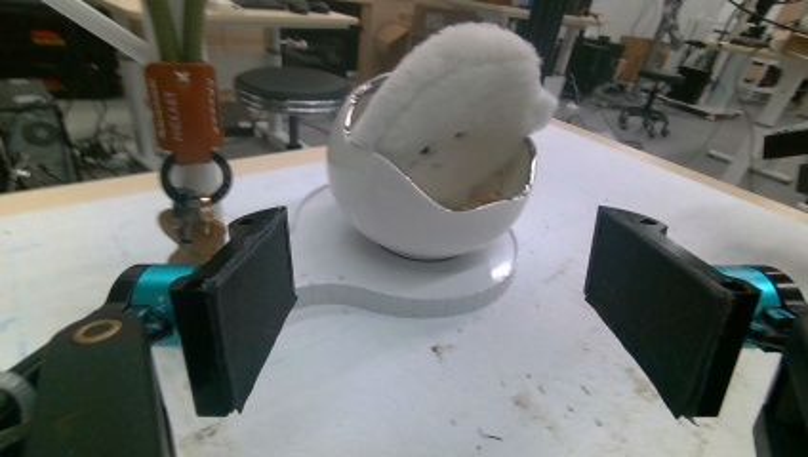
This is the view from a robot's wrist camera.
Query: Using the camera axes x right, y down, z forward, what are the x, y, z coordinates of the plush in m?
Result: (0.029, -0.066, 0.221)
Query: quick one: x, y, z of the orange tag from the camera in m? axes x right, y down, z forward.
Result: (-0.087, -0.057, 0.160)
